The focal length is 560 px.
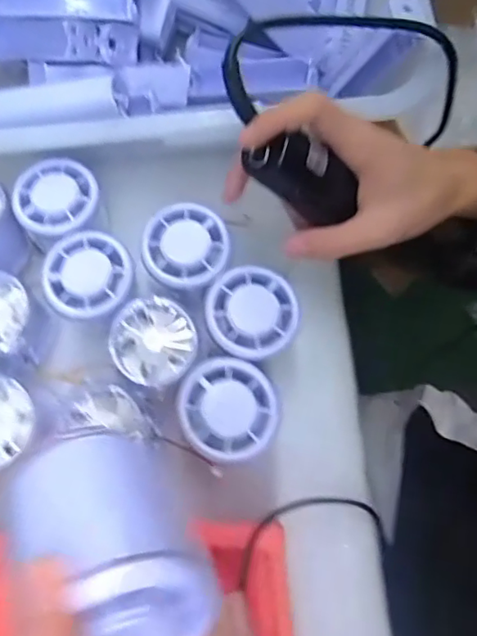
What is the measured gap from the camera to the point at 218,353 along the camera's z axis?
0.343m

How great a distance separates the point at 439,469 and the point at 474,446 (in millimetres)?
41

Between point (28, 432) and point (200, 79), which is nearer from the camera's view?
point (28, 432)

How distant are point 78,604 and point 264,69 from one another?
364 millimetres

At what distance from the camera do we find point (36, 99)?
0.343m

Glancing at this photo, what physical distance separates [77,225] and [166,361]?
4.13 inches

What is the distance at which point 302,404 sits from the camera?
40.0 cm

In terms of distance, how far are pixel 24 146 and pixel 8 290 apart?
9.5cm

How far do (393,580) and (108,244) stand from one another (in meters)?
0.369

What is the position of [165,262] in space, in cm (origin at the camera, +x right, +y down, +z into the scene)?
(-4.7, -3.6, 35.5)

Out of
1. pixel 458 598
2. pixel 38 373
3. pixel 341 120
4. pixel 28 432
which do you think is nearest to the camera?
pixel 341 120

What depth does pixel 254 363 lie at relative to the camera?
34.3 centimetres

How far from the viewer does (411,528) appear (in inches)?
20.52

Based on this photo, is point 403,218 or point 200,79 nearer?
point 403,218

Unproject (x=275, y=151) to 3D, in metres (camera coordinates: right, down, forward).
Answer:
(0.020, -0.091, 0.300)

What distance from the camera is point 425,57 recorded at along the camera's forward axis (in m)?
0.386

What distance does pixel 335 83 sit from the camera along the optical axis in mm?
409

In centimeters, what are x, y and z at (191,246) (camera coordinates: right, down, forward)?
(-3.0, -4.6, 35.7)

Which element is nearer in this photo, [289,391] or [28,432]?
[28,432]

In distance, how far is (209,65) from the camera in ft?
1.374

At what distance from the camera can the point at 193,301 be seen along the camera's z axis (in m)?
0.349

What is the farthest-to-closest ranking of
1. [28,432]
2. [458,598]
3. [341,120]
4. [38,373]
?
[458,598] > [38,373] > [28,432] > [341,120]

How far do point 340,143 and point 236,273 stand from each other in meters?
0.100
